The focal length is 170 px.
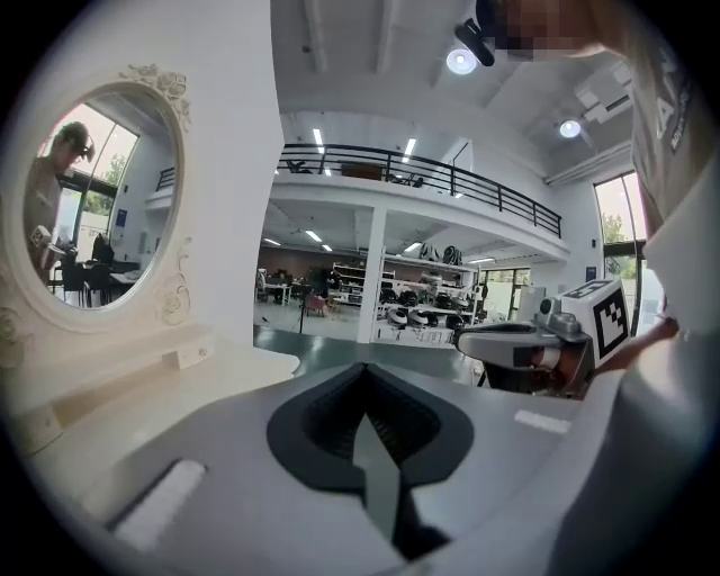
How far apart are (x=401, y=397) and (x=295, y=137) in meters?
5.69

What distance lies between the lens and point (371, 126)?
10.825 ft

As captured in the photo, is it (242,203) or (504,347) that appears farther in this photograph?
(242,203)

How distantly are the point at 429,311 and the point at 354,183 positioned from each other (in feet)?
8.49

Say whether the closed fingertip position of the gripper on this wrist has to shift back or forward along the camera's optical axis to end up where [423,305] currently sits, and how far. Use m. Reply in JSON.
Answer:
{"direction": "forward", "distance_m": 2.999}

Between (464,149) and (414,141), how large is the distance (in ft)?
4.13

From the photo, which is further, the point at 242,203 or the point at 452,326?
the point at 452,326

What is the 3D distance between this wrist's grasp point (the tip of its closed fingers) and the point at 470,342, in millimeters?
107

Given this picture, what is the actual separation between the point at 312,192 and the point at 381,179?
131.1cm

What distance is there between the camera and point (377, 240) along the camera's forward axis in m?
2.71

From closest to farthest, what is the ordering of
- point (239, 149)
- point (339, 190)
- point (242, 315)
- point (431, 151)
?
point (239, 149), point (242, 315), point (339, 190), point (431, 151)

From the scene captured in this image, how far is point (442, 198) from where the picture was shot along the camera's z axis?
2.67m

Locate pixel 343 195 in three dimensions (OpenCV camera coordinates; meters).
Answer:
(-0.314, -1.463, 2.610)

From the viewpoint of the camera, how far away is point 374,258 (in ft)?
8.94

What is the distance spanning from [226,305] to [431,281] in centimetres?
288.7

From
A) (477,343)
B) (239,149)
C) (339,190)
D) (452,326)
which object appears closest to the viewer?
(477,343)

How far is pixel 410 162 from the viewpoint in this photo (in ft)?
9.45

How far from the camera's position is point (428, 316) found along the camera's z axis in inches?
122.98

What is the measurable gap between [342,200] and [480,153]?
3744mm

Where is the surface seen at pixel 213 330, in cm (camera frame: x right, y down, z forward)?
(-52.6, 16.4, 47.4)

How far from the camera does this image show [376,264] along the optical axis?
2.73 metres

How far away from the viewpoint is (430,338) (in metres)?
3.62

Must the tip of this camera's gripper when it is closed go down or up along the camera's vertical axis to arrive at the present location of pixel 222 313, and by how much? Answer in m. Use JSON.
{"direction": "down", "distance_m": 0.086}

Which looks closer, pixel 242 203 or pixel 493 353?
pixel 493 353

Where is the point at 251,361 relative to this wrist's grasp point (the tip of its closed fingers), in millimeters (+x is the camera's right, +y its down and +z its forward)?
(-400, 223, 396)

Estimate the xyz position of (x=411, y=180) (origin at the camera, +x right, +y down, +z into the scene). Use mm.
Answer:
(920, -1965, 2880)

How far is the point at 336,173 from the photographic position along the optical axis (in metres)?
2.84
